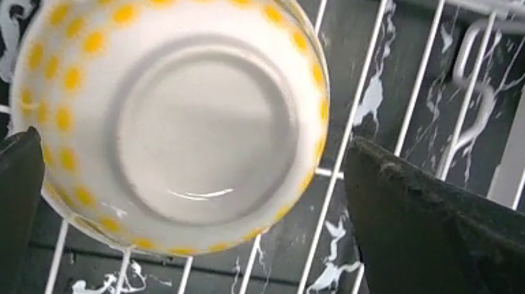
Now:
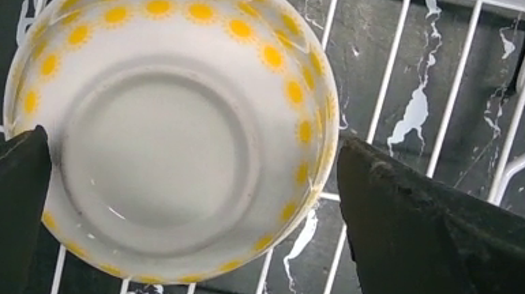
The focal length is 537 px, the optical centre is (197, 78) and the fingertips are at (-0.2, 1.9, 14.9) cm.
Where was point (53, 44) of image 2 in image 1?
[93, 21]
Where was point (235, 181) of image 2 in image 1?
[271, 157]
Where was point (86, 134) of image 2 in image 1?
[141, 111]
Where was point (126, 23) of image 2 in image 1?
[173, 4]
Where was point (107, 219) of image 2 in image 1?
[153, 194]
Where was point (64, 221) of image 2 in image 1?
[107, 197]
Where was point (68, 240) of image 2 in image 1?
[100, 217]
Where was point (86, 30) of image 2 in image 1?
[131, 9]
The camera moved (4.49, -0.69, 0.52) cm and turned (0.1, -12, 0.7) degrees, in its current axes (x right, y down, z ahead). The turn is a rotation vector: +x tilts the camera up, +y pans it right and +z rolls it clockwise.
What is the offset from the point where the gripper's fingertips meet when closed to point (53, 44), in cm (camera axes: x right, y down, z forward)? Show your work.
In image 1: (93, 21)
Lens distortion: small
Corrected for the turn = (93, 21) rotated by (-0.1, 12, -0.7) degrees = (206, 24)
Disparity in x = 206 − 53 = 153 px
Pixels from centre = 206 − 197 = 9 px
Depth = (focal length × move right − pixels from centre × move ahead) ÷ disparity = (537 × 4.49 − 9 × 0.52) ÷ 153 = (2411.13 − 4.68) ÷ 153 = 2406.45 ÷ 153 = 15.7 cm
Right of the camera = (x − centre x) × depth ÷ focal length = (53 − 197) × 15.7 ÷ 537 = -4.2 cm
Down from the camera = (y − centre y) × depth ÷ focal length = (44 − 78) × 15.7 ÷ 537 = -1.0 cm
From the fingertips = (right, down, depth) − fingertips = (-4.2, -1.0, 15.7) − (-0.2, 1.9, 14.9) = (-4.0, -2.9, 0.8) cm
Between the fingers? no
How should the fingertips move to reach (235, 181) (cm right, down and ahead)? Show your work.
In image 1: (271, 157)
Lens distortion: small
Corrected for the turn = (271, 157) rotated by (-0.1, 12, -0.7) degrees = (392, 161)
Disparity in x = 392 − 235 = 157 px
Pixels from centre = 392 − 197 = 195 px
Depth = (focal length × move right − pixels from centre × move ahead) ÷ disparity = (537 × 4.49 − 195 × 0.52) ÷ 157 = (2411.13 − 101.4) ÷ 157 = 2309.73 ÷ 157 = 14.7 cm
Right of the camera = (x − centre x) × depth ÷ focal length = (235 − 197) × 14.7 ÷ 537 = 1.0 cm
Down from the camera = (y − centre y) × depth ÷ focal length = (181 − 78) × 14.7 ÷ 537 = 2.8 cm
From the fingertips = (right, down, depth) − fingertips = (1.0, 2.8, 14.7) − (-0.2, 1.9, 14.9) = (1.2, 0.9, -0.2) cm
Between the fingers? yes
